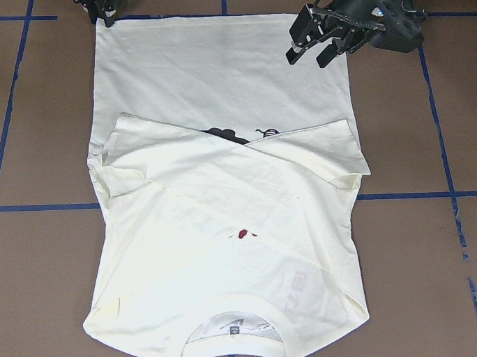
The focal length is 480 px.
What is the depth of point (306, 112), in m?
0.914
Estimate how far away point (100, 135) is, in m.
0.870
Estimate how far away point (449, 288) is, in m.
0.787
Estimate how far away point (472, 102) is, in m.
0.940
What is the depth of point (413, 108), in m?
0.929
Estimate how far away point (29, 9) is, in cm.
98.2
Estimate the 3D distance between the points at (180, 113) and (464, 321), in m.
0.595
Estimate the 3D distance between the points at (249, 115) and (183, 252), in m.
0.278
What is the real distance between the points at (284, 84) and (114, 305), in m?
0.493
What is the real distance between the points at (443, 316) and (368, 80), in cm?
44.8
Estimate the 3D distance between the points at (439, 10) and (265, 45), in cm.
38.9
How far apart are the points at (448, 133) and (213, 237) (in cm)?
48.2
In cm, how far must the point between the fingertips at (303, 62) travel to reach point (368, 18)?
14.4
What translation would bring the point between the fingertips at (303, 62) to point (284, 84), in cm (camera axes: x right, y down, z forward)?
-2.3, 1.7, 16.7
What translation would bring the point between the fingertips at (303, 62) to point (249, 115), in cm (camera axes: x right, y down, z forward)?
-9.0, 7.8, 13.3
